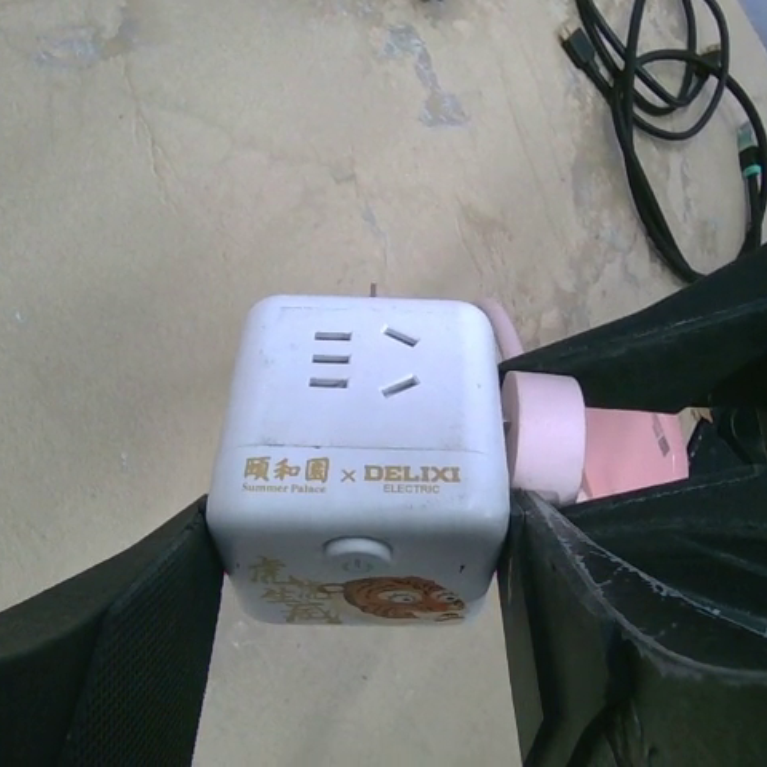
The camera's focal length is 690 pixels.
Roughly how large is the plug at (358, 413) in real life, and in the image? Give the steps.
True size ≈ 7.0 cm
Edge pixels: (355, 624), (361, 298)
Size in the image = √((361 - 355)² + (624 - 298)²) = 326 px
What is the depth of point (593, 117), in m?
0.420
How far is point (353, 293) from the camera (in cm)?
30.2
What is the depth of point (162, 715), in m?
0.101
